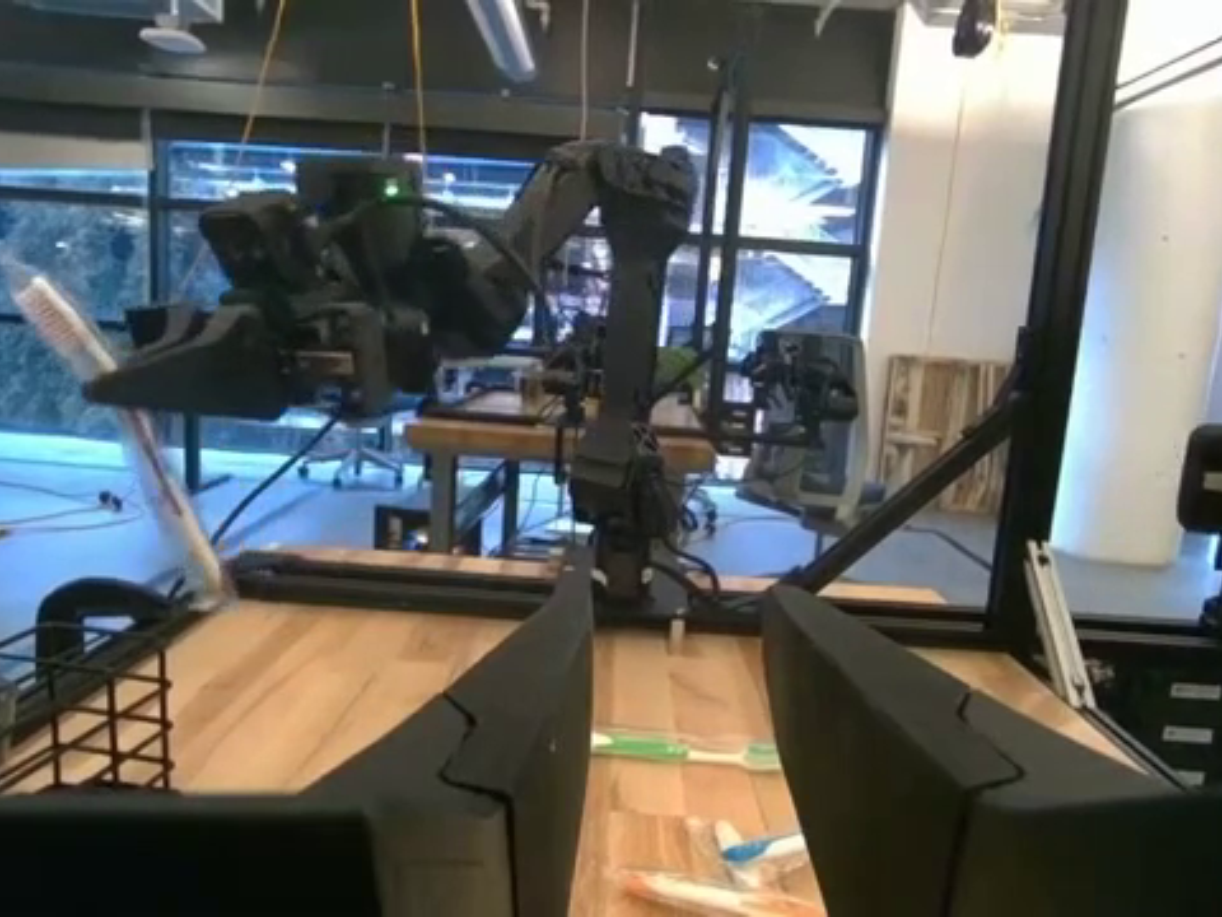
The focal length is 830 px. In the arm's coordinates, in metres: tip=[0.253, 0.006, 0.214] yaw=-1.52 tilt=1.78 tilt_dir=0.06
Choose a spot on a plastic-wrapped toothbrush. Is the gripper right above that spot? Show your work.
Plastic-wrapped toothbrush: pixel (72, 334)
Where the gripper would land: below the picture
Gap right in the picture: about -0.247 m
Gap up in the picture: about 0.254 m
Picture right, in the arm's axes = (cos(yaw), sin(yaw)) = (cos(-1.52), sin(-1.52)) = (0.051, -0.999)
Picture up, in the arm's axes = (-sin(yaw), cos(yaw)) = (0.999, 0.051)
Move = gap right * picture right + gap up * picture up = -0.247 * (0.051, -0.999) + 0.254 * (0.999, 0.051) = (0.241, 0.260) m
New position = tip + move = (0.253, 0.006) + (0.241, 0.260) = (0.494, 0.266) m
Distance to move = sqrt(0.241^2 + 0.260^2) = 0.355 m
Lined up (within 0.02 m)? 0.355 >= 0.02, so no
